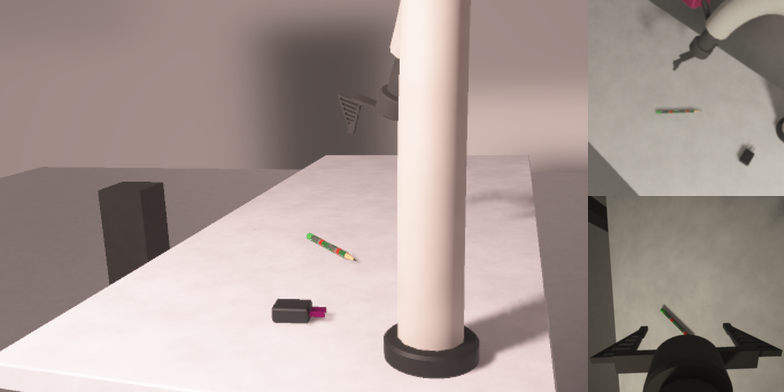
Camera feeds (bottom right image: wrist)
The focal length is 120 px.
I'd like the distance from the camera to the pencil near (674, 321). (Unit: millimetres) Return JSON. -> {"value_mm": 321}
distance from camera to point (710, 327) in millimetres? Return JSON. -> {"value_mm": 295}
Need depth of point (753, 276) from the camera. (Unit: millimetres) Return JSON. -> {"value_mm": 263}
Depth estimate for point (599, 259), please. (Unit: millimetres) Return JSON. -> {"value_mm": 1573}
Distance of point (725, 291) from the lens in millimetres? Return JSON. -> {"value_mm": 284}
